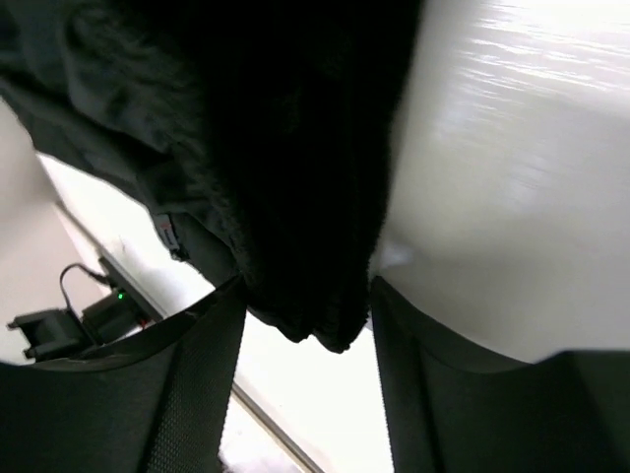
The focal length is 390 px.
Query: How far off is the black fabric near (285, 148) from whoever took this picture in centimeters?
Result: 10.9 centimetres
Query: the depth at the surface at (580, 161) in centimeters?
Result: 7.7 centimetres
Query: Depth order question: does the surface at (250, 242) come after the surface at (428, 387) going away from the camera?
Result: yes
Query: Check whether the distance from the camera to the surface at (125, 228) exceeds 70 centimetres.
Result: no
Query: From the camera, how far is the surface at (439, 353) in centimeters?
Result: 7.5 centimetres
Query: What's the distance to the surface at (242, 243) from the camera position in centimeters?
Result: 11.6 centimetres
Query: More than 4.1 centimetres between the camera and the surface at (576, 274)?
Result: yes
